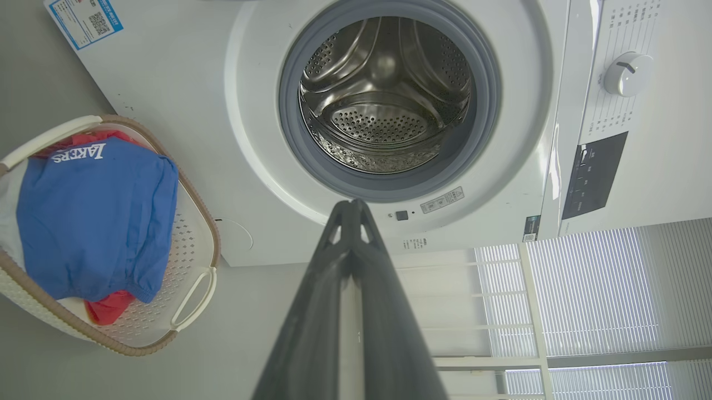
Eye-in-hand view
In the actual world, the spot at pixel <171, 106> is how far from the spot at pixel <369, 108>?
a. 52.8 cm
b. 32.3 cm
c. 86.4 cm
a
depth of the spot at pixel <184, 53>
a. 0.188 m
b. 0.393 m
b
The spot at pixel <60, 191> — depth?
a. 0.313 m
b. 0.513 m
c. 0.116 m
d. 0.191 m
a
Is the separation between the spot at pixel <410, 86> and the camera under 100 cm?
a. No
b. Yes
b
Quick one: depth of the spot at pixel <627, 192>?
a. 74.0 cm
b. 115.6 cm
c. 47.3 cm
c
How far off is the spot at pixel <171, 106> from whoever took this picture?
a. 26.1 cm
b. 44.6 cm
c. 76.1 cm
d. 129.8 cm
b
